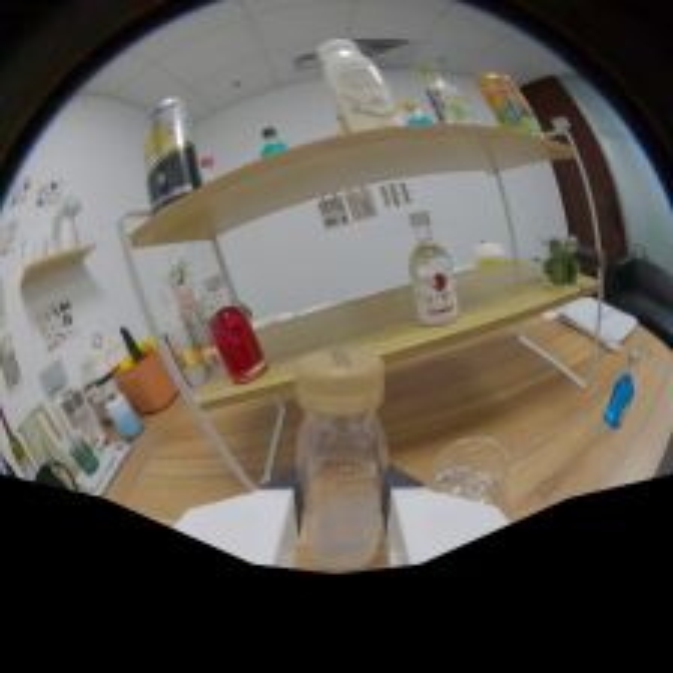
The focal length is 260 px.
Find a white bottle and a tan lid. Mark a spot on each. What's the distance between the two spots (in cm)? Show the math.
White bottle: at (431, 268), depth ≈ 19.6 cm
Tan lid: at (341, 383), depth ≈ 8.7 cm
Gap across the image ≈ 10.3 cm
Depth gap = 19.6 - 8.7 = 10.9 cm
Straight-line distance = sqrt(gap across the image^2 + depth gap^2) = sqrt(10.3^2 + 10.9^2) = 15.0 cm
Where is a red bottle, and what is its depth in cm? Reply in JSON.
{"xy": [232, 331], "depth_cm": 21.3}
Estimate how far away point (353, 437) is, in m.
0.093
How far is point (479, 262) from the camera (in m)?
0.623
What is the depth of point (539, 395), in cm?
28.1
